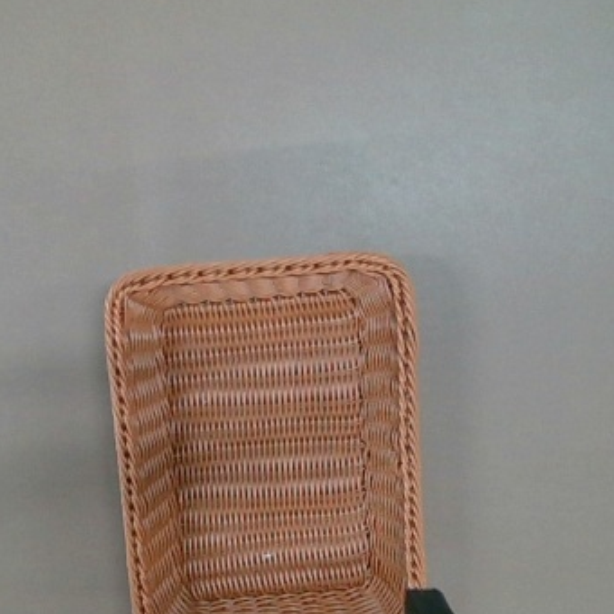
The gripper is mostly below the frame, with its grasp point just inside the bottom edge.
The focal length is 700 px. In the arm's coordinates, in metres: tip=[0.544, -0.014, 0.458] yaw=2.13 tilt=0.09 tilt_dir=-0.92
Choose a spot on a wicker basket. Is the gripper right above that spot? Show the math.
Wicker basket: pixel (264, 374)
Going straight down, the gripper lands at: (272, 355)
Gap right in the picture ≈ -0.008 m
Gap up in the picture ≈ -0.016 m
Picture right, in the arm's axes = (cos(yaw), sin(yaw)) = (cos(2.13), sin(2.13)) = (-0.531, 0.848)
Picture up, in the arm's axes = (-sin(yaw), cos(yaw)) = (-0.848, -0.531)
Move = gap right · picture right + gap up · picture up = -0.008 · (-0.531, 0.848) + (-0.016) · (-0.848, -0.531) = (0.018, 0.002) m
Target = tip + move = (0.544, -0.014) + (0.018, 0.002) = (0.562, -0.012) m
Length of the move = √(0.018² + 0.002²) = 0.018 m
Lined up (within 0.02 m)? 0.018 < 0.02, so yes
